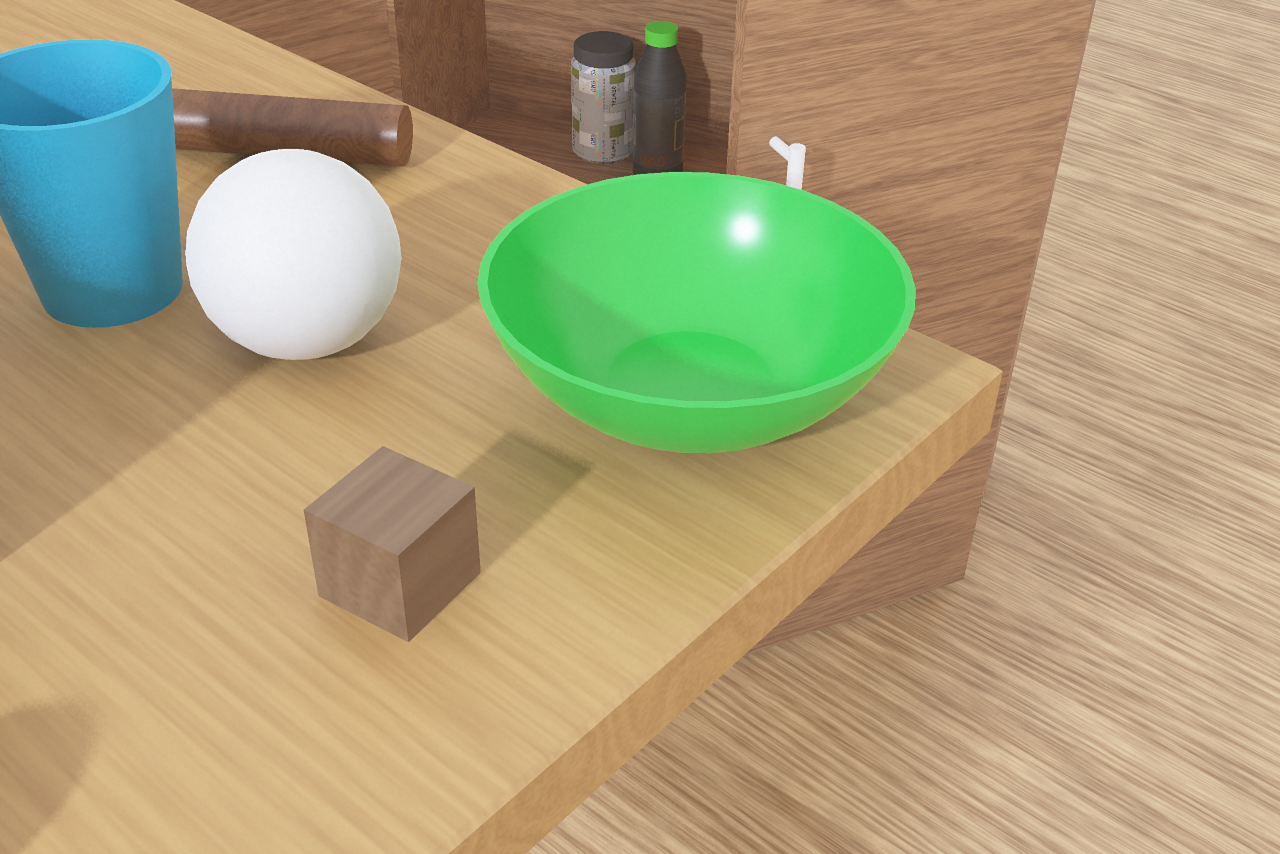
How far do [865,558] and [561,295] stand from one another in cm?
88.4

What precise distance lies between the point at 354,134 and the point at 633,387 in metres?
0.19

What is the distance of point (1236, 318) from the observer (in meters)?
1.78

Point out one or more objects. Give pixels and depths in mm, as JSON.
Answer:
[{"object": "cup", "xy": [91, 178], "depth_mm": 446}, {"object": "block", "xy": [394, 542], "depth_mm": 358}]

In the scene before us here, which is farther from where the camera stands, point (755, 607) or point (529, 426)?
point (529, 426)

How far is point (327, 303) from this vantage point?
1.433 ft

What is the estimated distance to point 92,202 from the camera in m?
0.45

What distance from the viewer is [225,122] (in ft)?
1.86

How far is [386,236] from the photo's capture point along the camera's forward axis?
0.45 meters

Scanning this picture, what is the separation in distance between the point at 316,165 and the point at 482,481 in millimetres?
113

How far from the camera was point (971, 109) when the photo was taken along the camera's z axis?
1.05 m

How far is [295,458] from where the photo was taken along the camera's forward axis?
0.43 metres

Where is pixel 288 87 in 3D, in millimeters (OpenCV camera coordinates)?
(-159, -154, 639)

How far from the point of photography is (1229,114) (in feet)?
7.38

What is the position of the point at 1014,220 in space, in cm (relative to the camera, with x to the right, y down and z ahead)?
(30.1, -16.6, 113.5)

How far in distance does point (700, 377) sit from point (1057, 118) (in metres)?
0.73

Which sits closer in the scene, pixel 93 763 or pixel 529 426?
pixel 93 763

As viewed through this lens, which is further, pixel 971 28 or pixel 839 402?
pixel 971 28
